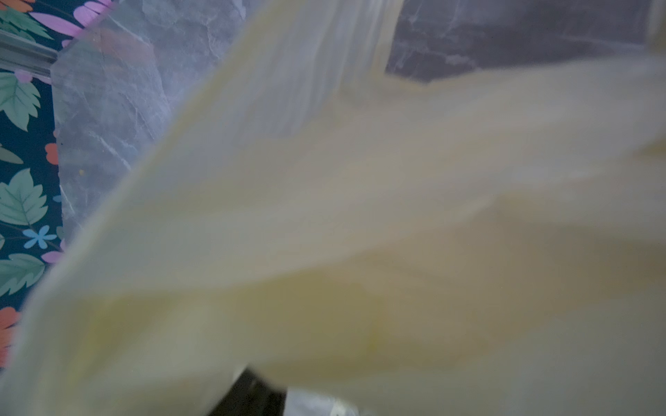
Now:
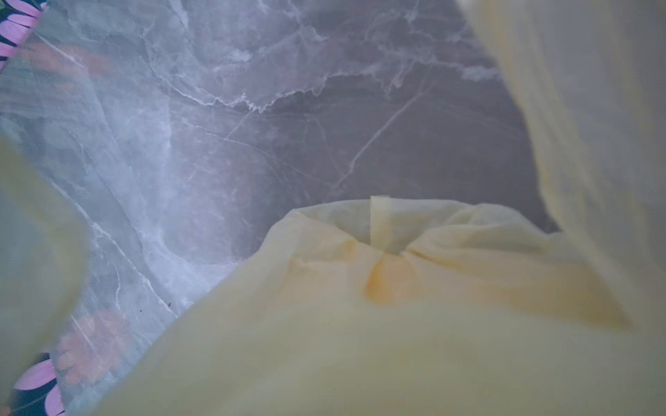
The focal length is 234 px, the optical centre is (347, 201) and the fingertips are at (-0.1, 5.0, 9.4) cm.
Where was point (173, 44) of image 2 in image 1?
[228, 30]
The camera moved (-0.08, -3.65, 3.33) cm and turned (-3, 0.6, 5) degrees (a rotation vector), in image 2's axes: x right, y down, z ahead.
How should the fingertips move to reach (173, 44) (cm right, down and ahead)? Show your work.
In image 1: (228, 30)
Lens distortion: small, but non-square pixels can throw off triangulation
Depth by eye ≈ 14.8 cm
Right of the camera ≈ -11.1 cm
Down from the camera ≈ -9.3 cm
From the fingertips = (right, down, depth) - fingertips = (-11.1, -9.3, 14.8) - (-0.1, 5.0, 9.4) = (-11.0, -14.3, 5.4) cm
Between the fingers? no
